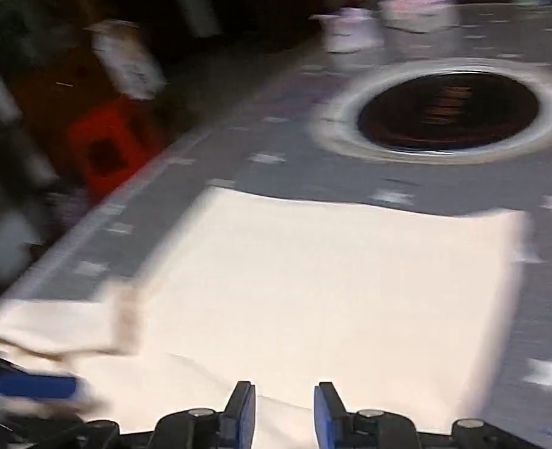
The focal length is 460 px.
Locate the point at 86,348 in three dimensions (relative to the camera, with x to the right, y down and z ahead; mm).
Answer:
(-143, 89, 310)

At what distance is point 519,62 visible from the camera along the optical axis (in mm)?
560

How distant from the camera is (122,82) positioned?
222.5cm

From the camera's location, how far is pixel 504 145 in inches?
15.56

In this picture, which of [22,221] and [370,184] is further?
[22,221]

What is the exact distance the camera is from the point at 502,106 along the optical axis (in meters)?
0.468

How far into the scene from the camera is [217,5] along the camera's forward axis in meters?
4.518

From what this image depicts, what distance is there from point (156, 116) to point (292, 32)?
2.128 meters

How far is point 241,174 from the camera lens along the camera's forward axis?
507 millimetres

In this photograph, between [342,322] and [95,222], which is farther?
[95,222]

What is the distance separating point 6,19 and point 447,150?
7.946ft

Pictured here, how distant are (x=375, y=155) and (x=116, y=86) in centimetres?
217.7

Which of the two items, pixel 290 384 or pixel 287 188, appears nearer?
pixel 290 384

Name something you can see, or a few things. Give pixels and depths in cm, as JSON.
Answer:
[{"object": "garment", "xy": [320, 287], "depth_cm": 30.8}]

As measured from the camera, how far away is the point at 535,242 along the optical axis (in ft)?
0.930

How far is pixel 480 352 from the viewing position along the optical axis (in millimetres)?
222

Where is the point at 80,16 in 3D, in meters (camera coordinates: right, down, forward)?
(-1.082, -1.194, 2.193)

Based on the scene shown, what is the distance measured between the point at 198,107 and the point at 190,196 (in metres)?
2.910
